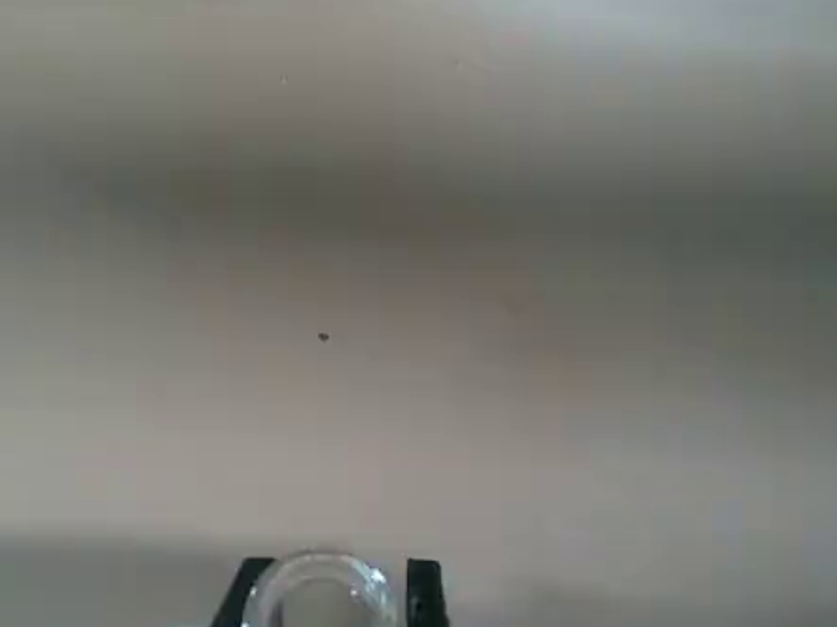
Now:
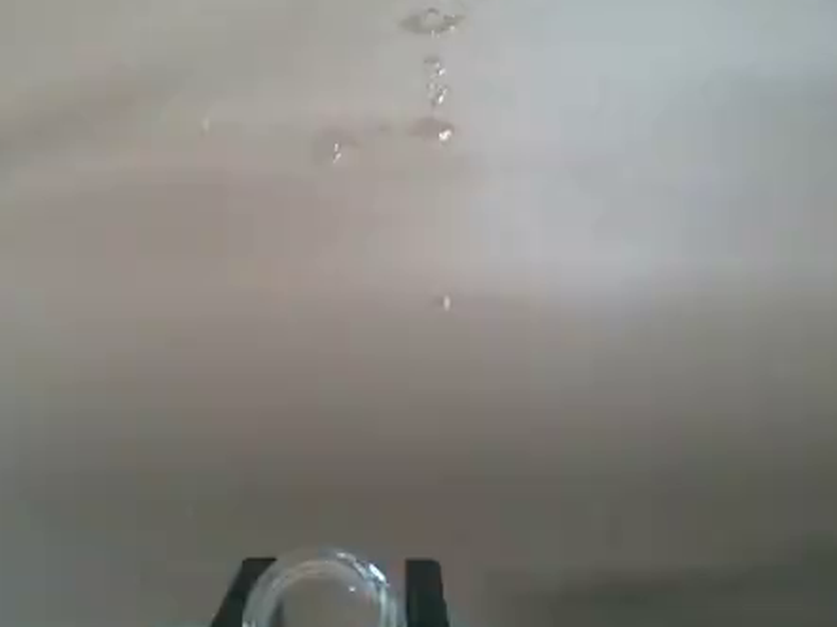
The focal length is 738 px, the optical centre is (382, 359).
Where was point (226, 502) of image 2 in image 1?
[254, 182]
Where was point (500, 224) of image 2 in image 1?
[519, 11]
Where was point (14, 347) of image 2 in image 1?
[63, 65]
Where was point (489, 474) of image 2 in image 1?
[493, 180]
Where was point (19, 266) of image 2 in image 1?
[69, 9]
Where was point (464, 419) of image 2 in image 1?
[474, 141]
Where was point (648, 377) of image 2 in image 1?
[644, 126]
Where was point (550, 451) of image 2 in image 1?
[550, 168]
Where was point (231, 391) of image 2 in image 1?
[263, 108]
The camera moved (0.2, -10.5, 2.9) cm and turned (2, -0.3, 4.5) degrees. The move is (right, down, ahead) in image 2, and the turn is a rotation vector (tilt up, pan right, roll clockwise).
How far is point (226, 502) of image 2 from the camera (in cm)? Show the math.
Same point in image 1: (254, 182)
Lens distortion: small
Without the rotation = (254, 182) rotated by (-2, 0.3, -4.5) degrees = (247, 219)
Disparity in y = 219 - 502 = -283 px
Pixels from centre = 219 - 359 = -140 px
Depth = (focal length · move down - pixels from centre · move ahead) / disparity = (738 · (-10.5) - (-140) · 2.9) / (-283) = (-7749 - (-406)) / (-283) = -7343 / (-283) = 25.9 cm
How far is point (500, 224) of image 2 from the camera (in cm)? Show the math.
Same point in image 1: (519, 11)
Lens distortion: small
Without the rotation = (519, 11) rotated by (-2, 0.3, -4.5) degrees = (494, 32)
Disparity in y = 32 - 224 = -192 px
Pixels from centre = 32 - 359 = -327 px
Depth = (focal length · move down - pixels from centre · move ahead) / disparity = (738 · (-10.5) - (-327) · 2.9) / (-192) = (-7749 - (-948.3)) / (-192) = -6800.7 / (-192) = 35.4 cm
